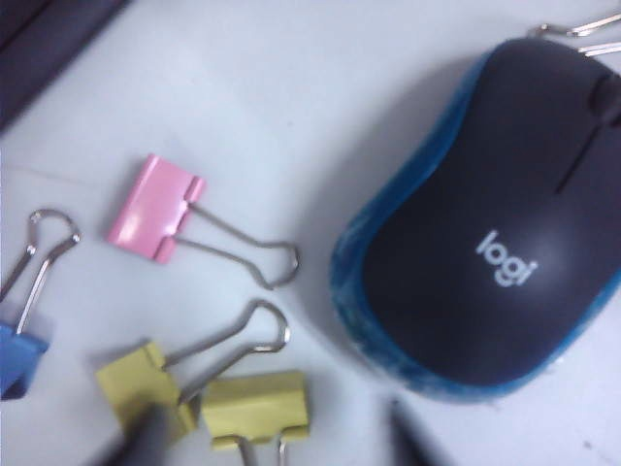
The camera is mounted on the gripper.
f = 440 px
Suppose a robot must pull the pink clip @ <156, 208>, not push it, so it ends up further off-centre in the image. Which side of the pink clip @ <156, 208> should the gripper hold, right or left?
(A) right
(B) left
(B) left
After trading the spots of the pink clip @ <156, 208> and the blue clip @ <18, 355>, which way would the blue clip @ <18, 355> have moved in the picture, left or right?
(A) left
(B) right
(B) right
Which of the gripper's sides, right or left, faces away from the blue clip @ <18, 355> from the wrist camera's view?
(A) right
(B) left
(A) right
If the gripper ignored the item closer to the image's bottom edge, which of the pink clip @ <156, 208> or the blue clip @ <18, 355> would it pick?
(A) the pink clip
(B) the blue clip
(A) the pink clip
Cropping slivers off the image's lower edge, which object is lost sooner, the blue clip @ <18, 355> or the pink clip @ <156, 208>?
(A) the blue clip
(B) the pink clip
(A) the blue clip
